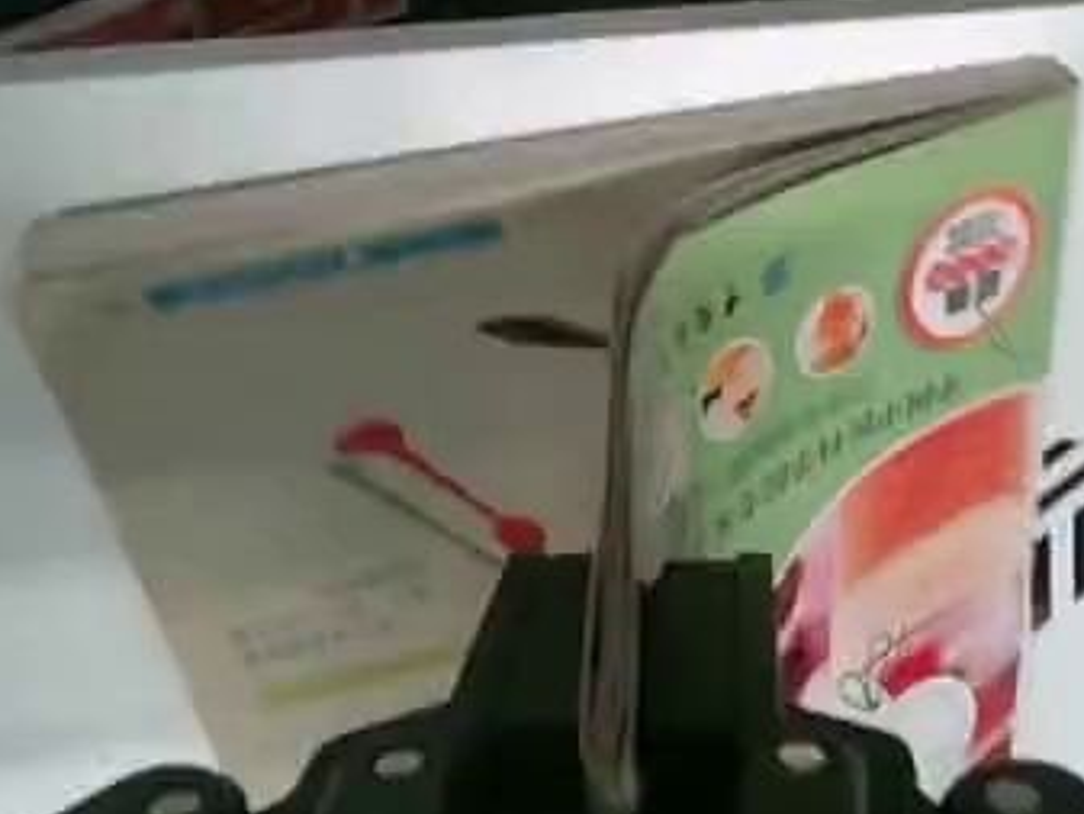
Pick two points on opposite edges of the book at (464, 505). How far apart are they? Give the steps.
True size ≈ 16.2 cm
Endpoints: (131, 557), (1044, 417)
Size in pixels = √((1044 - 131)² + (557 - 417)²) = 924 px
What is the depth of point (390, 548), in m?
0.216
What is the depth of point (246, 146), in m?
0.183
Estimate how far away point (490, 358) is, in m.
0.204
